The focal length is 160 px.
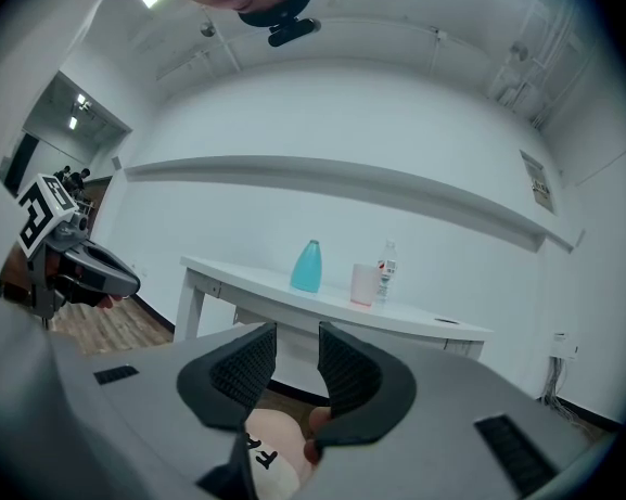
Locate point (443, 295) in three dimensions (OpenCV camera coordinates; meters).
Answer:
(0.801, 0.284, 0.858)

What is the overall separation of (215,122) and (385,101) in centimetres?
156.8

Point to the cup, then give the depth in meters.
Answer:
(363, 285), 0.405 meters

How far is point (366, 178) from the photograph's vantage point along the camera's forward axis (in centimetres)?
101.4

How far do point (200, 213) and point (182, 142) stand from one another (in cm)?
91.1

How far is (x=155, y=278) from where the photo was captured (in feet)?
3.817

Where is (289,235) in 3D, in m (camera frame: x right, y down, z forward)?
(-0.155, -0.092, 1.049)

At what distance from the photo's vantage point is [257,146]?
1.027 m

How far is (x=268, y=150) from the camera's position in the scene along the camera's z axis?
3.303 feet

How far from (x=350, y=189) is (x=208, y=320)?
1386 millimetres

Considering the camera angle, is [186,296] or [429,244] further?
[429,244]

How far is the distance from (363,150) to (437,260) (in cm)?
82.9

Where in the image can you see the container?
(308, 267)

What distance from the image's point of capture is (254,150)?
102.6 centimetres

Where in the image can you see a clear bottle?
[387,269]

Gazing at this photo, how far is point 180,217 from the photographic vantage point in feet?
4.036

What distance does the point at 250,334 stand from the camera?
0.085 m

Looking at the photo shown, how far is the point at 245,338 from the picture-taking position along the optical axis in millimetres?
78

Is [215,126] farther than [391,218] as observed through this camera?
Yes

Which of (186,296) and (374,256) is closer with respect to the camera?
(186,296)
